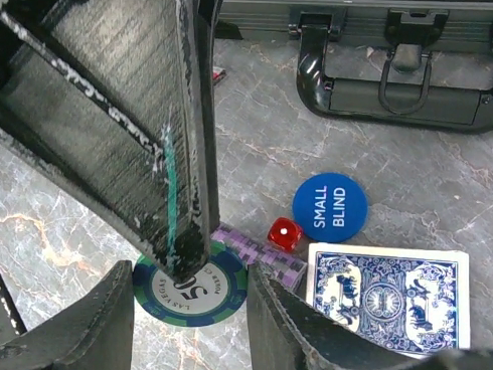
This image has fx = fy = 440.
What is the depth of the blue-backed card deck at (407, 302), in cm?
24.2
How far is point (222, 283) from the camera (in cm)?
14.4
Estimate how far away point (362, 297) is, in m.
0.26
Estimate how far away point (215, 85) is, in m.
0.34
